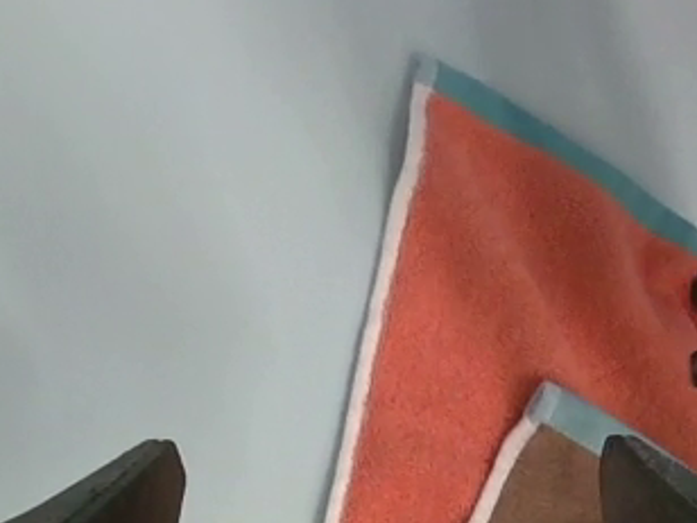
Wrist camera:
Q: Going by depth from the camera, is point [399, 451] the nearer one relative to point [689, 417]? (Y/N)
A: Y
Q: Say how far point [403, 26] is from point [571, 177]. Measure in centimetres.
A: About 8.2 cm.
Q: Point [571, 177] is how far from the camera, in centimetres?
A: 32.2 cm or so.
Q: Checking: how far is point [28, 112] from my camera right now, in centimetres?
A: It's 23.8 cm away.
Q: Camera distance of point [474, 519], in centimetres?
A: It's 28.3 cm away.
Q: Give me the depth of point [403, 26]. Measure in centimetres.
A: Somewhere near 29.8 cm.
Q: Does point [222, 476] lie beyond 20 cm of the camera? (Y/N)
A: Y
